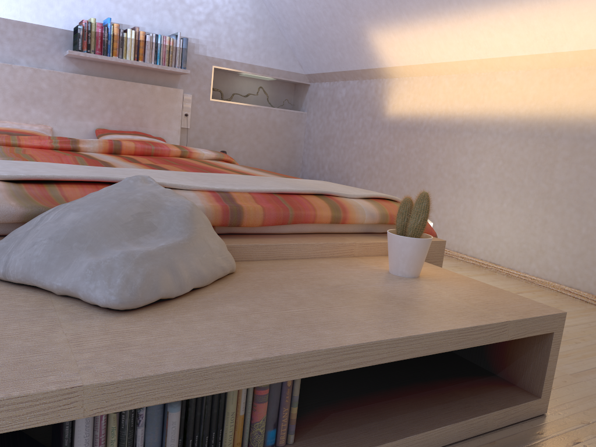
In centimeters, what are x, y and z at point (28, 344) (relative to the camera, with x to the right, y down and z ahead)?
(-46, 21, 88)

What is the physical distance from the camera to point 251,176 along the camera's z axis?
2.25 meters

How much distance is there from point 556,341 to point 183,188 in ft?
3.94

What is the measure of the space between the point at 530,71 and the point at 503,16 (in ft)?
1.21

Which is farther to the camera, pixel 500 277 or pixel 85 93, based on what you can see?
pixel 85 93

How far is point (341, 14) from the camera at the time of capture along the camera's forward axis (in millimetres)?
3970

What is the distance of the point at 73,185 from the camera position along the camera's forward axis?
4.96 feet

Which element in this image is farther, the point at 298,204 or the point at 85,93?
the point at 85,93

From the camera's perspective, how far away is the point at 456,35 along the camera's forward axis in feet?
10.8

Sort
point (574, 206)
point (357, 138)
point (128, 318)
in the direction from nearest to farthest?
1. point (128, 318)
2. point (574, 206)
3. point (357, 138)

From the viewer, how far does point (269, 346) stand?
0.98m

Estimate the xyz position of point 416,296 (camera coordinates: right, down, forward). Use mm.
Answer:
(325, 201, 1417)

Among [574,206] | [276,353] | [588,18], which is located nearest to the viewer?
[276,353]

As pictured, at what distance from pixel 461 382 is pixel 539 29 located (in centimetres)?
219

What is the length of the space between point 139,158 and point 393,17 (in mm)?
1995

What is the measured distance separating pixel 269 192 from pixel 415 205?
0.53m

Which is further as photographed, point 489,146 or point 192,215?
point 489,146

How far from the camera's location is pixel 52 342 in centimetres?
89

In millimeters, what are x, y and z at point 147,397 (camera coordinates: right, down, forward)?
(-239, 277, 820)

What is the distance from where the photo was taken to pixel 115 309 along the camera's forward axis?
42.4 inches

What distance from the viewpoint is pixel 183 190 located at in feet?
5.55

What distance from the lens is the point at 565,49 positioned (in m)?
2.79

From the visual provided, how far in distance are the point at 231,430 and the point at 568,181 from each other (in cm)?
254
